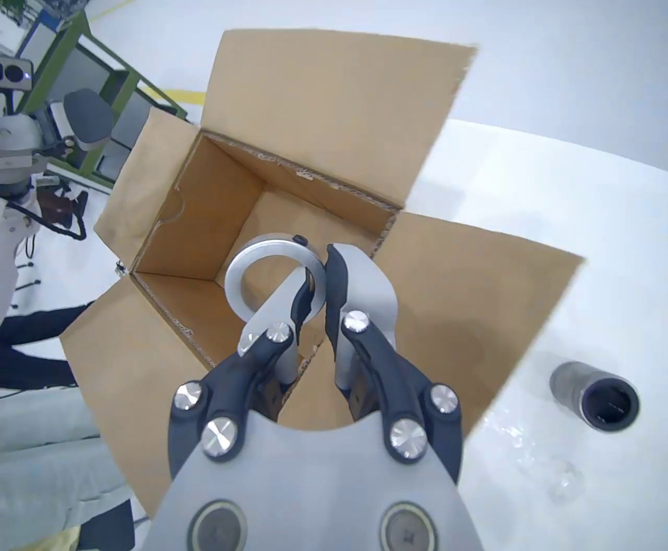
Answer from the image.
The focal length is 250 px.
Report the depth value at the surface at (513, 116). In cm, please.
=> The surface at (513, 116) sits about 89.1 centimetres away.
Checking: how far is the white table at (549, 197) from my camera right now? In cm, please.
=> The depth is 28.8 centimetres.
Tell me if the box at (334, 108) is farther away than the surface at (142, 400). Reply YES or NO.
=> NO
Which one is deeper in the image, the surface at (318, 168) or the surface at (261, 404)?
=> I think the surface at (318, 168).
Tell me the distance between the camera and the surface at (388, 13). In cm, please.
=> Close to 124.5 centimetres.
